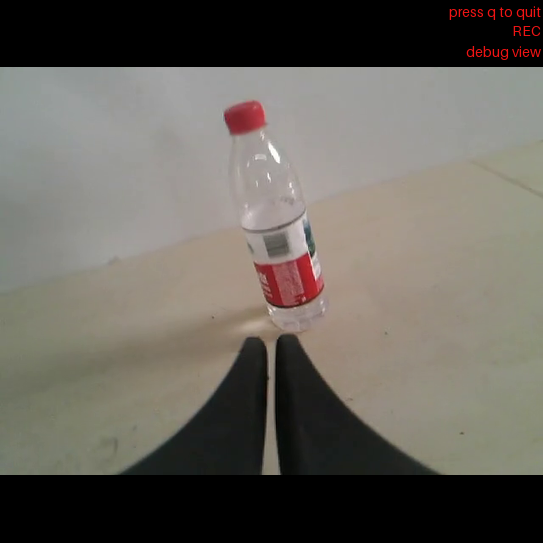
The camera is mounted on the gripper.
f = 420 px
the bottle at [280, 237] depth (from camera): 0.366 metres
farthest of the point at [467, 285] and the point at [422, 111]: the point at [422, 111]
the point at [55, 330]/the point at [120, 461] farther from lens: the point at [55, 330]
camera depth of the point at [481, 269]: 0.440 metres
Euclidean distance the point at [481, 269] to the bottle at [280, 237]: 0.226 metres
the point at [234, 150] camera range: 0.356 metres
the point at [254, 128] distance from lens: 0.334 metres
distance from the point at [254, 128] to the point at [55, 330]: 0.412 metres
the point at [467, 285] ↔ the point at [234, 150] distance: 0.268 metres
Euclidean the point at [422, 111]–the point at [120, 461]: 0.591 metres
